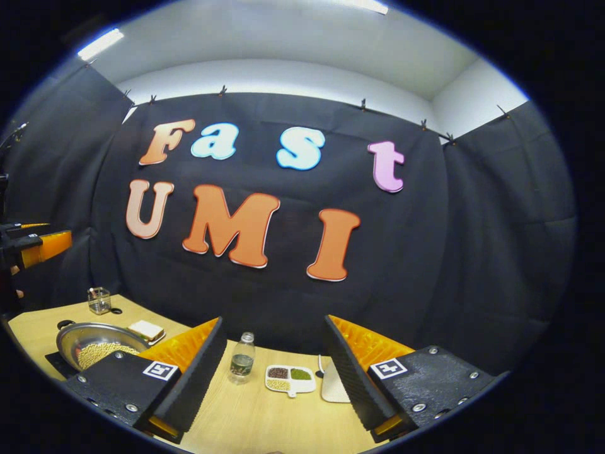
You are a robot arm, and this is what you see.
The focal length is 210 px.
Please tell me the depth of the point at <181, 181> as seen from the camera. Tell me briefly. The distance from the camera to the point at <181, 181> is 84.5 centimetres.
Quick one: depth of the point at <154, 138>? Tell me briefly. From where the picture was taken, the point at <154, 138> is about 84.5 centimetres away.
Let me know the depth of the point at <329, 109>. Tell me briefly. The depth of the point at <329, 109> is 94.4 centimetres.
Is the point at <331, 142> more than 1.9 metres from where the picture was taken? no
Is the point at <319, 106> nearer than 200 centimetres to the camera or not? yes
